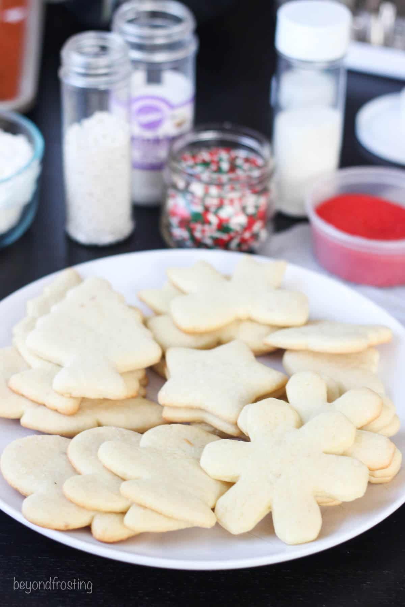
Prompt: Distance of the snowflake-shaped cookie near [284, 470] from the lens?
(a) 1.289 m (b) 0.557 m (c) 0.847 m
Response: (b)

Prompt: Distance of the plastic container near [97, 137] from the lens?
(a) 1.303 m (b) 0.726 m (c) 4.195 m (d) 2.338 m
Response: (b)

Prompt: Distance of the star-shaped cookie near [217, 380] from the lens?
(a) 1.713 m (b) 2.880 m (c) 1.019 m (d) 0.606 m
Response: (d)

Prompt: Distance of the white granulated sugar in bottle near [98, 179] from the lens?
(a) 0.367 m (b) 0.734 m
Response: (b)

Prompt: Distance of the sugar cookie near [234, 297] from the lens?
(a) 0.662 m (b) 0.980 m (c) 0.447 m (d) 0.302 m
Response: (a)

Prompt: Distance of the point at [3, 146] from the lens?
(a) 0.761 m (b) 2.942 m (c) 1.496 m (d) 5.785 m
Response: (a)

